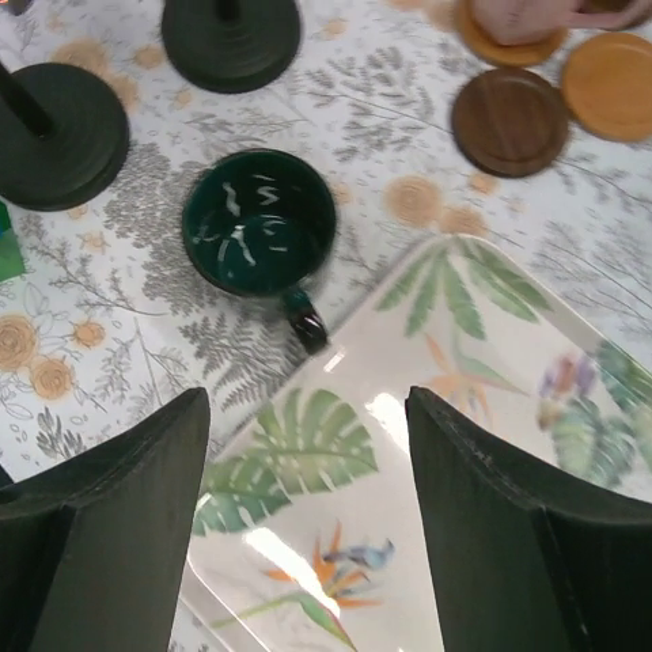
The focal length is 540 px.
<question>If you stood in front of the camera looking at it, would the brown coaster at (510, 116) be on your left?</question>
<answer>yes</answer>
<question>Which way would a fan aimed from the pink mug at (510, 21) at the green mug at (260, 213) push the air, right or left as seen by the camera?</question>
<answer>left</answer>
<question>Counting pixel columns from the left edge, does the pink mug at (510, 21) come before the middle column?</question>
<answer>no</answer>
